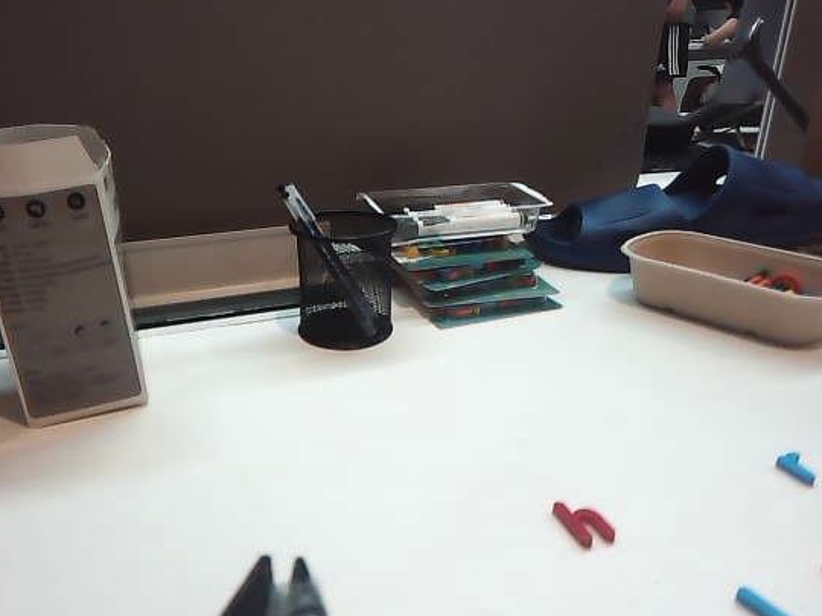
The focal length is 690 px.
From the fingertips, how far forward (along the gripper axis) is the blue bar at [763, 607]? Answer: 14.5 centimeters along the approach axis.
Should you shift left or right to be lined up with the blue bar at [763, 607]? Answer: Easy: right.
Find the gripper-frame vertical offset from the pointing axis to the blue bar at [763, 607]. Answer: Shift 19.2 centimeters down.
